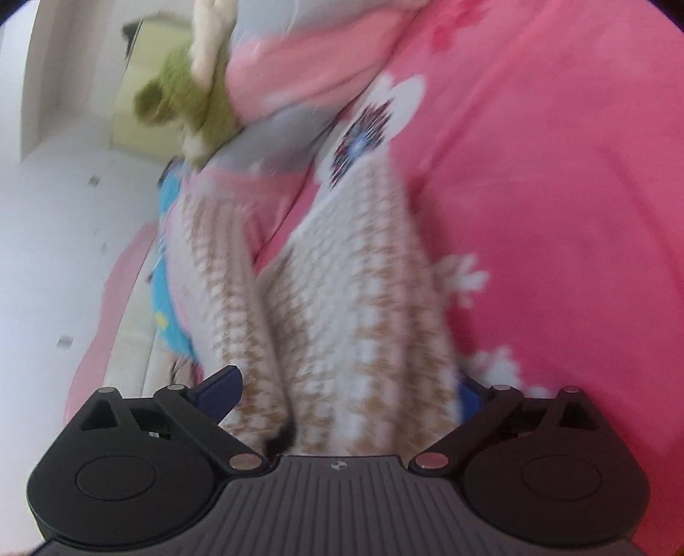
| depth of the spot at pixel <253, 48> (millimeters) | 317 |
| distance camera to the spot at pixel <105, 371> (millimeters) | 1104 |
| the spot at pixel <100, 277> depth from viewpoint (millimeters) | 1333 |
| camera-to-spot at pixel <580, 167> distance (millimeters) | 102 |
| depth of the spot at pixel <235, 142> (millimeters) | 453 |
